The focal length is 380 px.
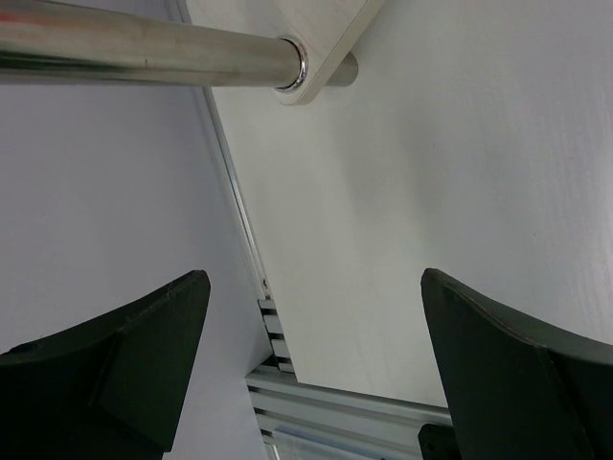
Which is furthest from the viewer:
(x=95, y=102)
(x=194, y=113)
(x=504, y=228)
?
(x=194, y=113)

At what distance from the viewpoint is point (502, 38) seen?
204 mm

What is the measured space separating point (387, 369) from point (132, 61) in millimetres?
287

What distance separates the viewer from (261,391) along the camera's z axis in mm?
432

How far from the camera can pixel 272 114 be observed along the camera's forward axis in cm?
30.7

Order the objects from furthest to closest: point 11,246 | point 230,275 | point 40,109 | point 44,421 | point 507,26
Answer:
point 230,275 > point 40,109 > point 11,246 > point 507,26 > point 44,421

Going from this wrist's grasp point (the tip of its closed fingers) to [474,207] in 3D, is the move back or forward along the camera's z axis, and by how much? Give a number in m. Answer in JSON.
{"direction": "forward", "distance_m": 0.089}

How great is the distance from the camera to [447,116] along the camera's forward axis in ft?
0.759

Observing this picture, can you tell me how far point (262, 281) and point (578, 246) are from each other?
0.951ft

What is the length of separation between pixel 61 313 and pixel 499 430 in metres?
0.325

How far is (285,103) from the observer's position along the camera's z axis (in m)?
0.220

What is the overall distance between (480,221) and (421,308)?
0.264 ft

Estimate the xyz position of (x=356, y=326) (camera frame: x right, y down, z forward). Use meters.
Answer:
(0.039, 0.082, 0.322)

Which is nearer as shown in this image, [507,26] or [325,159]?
[507,26]

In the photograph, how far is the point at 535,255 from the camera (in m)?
0.226

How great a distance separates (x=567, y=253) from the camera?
0.216 meters

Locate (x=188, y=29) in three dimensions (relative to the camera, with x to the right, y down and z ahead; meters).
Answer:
(-0.049, -0.080, 0.148)

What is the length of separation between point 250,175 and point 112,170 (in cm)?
12.8

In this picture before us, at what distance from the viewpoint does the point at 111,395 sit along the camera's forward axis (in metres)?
0.080

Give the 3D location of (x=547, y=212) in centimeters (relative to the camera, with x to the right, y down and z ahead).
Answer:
(13.7, -1.1, 21.6)

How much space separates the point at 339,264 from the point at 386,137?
0.112m

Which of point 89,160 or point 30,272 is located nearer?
point 30,272

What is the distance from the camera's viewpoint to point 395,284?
0.945 feet

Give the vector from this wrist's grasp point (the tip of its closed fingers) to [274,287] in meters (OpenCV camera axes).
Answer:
(-0.037, 0.036, 0.217)

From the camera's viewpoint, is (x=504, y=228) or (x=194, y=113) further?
(x=194, y=113)

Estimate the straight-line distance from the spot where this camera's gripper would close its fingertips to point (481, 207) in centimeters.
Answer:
14.2

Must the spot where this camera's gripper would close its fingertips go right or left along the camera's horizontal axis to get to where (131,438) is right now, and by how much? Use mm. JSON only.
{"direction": "left", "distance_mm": 44}
